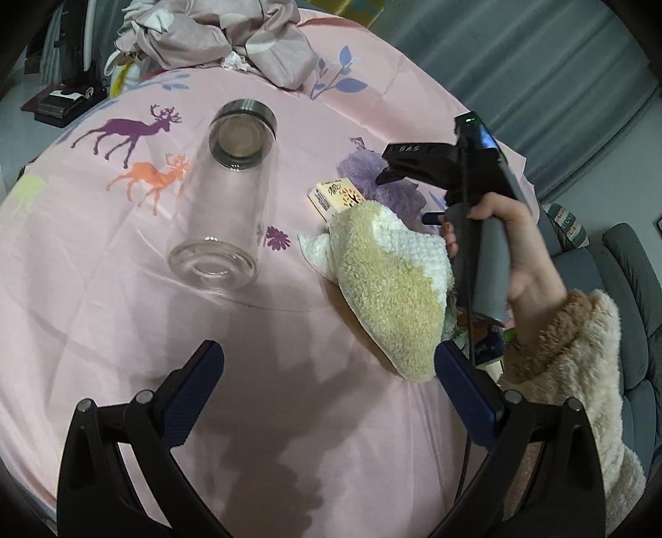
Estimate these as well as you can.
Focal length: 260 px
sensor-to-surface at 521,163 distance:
56.2 centimeters
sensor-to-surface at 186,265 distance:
13.1 centimeters
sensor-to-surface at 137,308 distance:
11.7 centimeters
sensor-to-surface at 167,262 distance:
14.3 centimeters
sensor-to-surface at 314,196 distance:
24.9 centimeters
